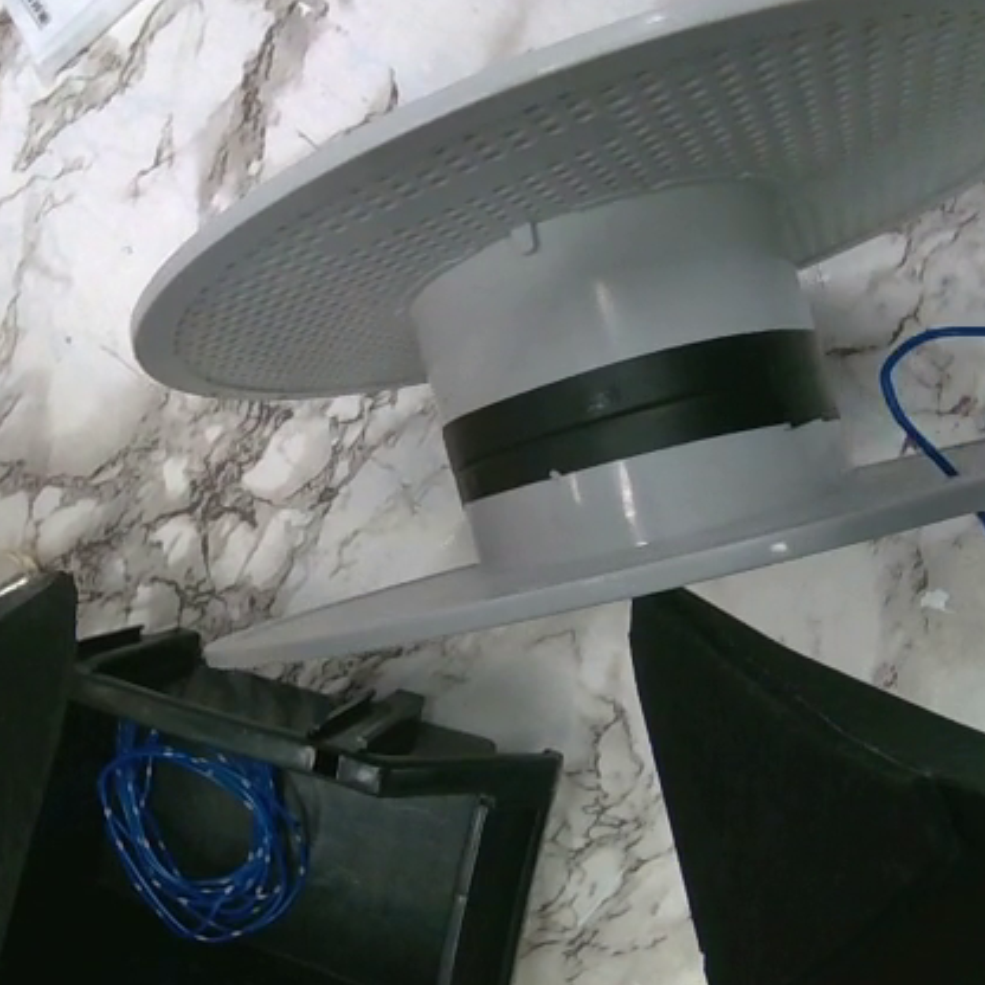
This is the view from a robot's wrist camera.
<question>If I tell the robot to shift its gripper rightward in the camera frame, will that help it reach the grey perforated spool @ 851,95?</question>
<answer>yes</answer>
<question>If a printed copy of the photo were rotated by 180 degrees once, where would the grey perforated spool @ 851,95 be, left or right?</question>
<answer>left</answer>
